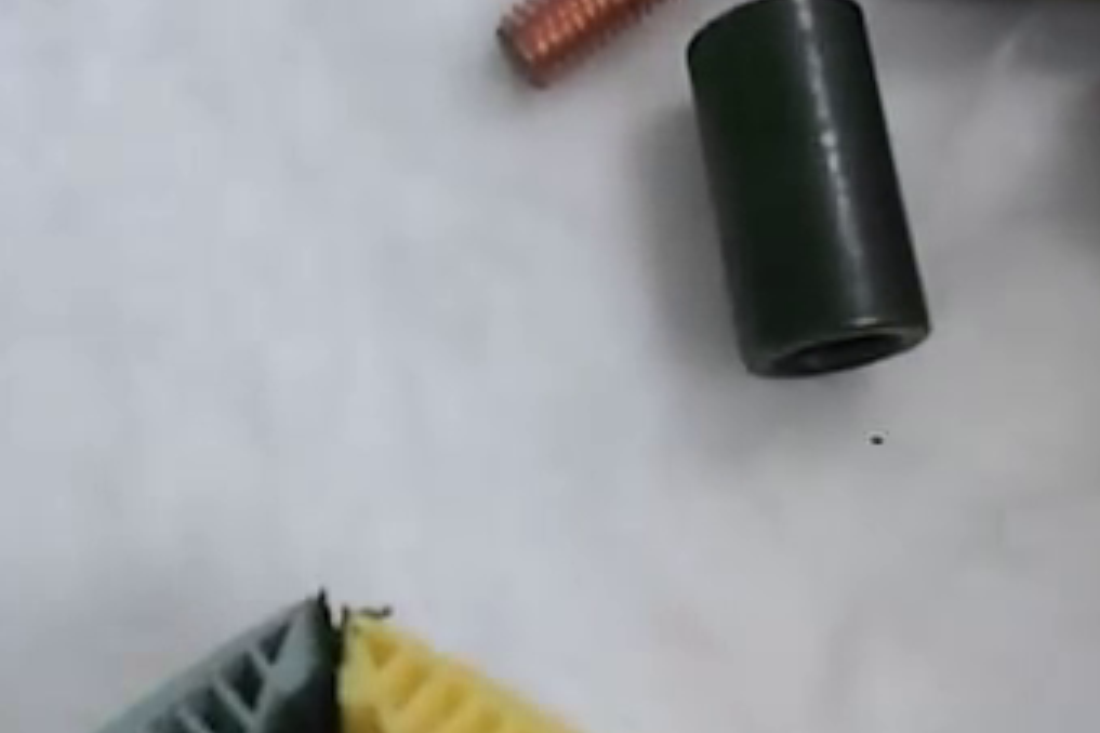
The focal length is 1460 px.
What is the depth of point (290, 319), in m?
0.162
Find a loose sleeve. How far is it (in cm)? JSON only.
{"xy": [809, 183], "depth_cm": 14.0}
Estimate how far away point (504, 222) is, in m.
0.161
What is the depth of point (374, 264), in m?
0.162
